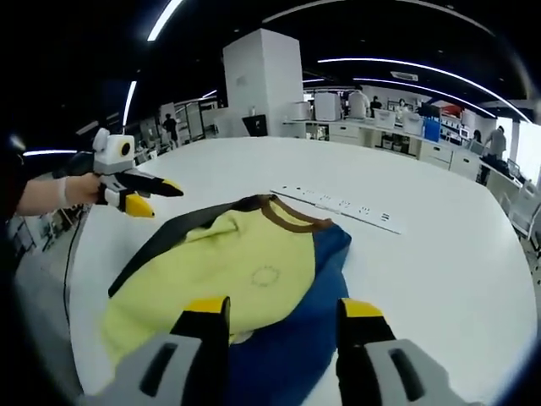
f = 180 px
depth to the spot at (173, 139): 4869 mm
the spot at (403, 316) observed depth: 136 mm
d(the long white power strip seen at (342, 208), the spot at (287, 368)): 282 mm
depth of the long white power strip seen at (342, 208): 325 mm
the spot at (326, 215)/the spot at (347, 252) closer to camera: The spot at (347, 252)
